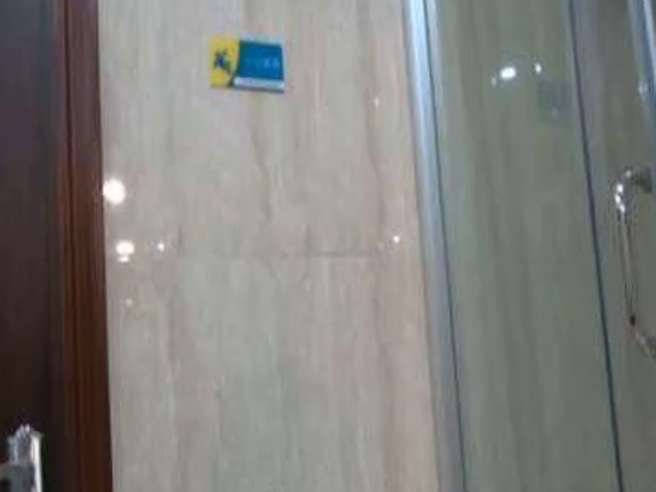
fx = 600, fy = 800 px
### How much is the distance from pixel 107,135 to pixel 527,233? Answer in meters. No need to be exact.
It comes to 0.62 m.

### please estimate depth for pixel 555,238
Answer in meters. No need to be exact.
It's roughly 0.76 m from the lens.

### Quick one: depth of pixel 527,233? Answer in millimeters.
832 mm from the camera.

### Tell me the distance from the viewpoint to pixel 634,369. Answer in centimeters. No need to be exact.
Roughly 62 cm from the viewpoint.

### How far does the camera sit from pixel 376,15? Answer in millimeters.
Close to 1097 mm.

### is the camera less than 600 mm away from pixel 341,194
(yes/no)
No

